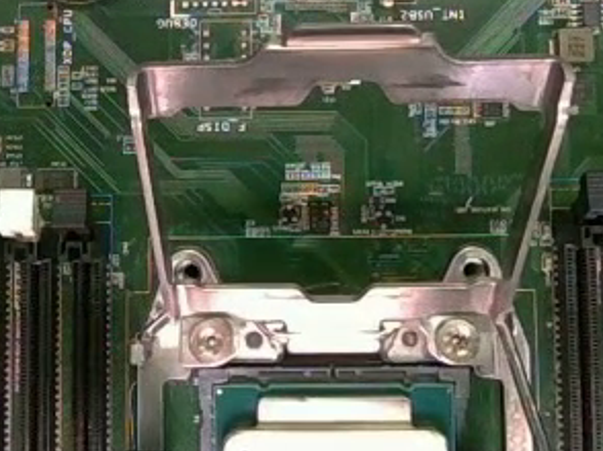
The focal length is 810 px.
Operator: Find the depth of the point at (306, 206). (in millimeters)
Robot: 162 mm
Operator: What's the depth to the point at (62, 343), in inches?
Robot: 6.3 in
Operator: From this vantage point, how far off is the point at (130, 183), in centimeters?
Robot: 16.2 cm
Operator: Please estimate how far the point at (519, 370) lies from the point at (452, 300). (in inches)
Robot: 0.7 in
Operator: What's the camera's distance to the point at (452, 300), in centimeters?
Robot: 15.9 cm
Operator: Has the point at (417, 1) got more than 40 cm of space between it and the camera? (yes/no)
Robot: no
